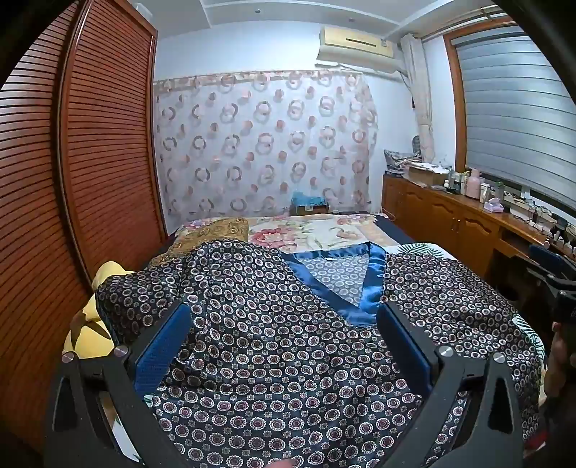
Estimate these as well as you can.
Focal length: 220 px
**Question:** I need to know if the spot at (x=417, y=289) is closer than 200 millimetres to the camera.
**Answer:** no

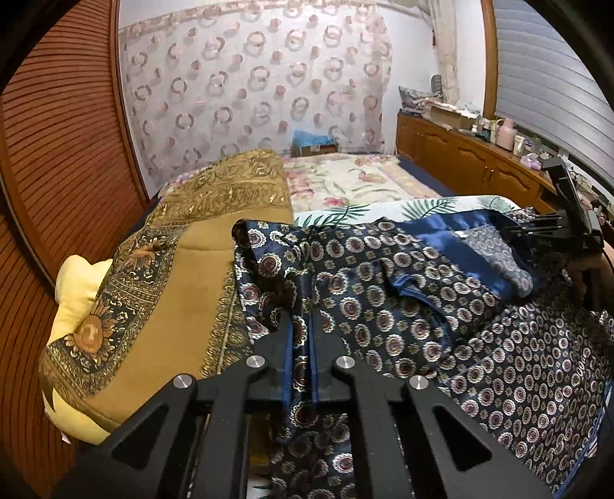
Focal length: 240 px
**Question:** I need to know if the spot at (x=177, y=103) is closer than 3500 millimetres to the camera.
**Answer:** yes

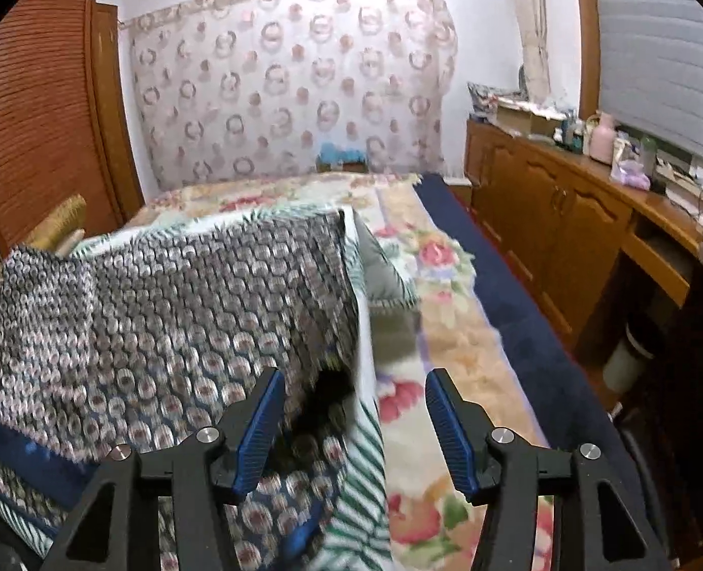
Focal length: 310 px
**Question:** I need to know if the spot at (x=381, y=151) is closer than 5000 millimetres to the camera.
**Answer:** yes

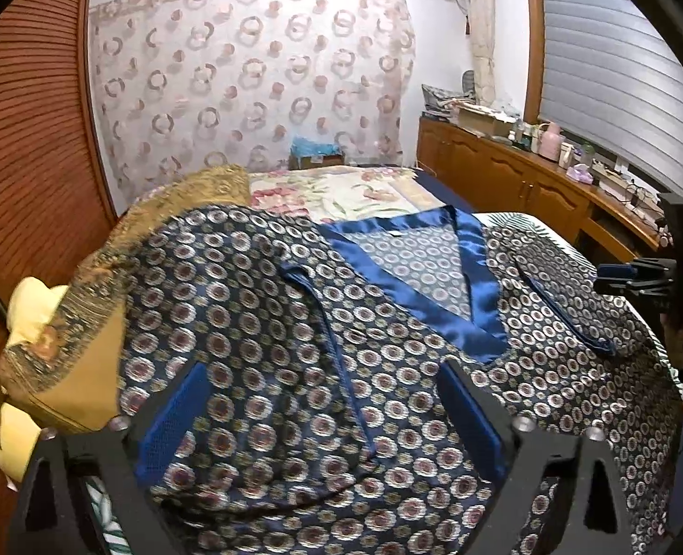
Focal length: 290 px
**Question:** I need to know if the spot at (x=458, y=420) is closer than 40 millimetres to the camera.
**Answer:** no

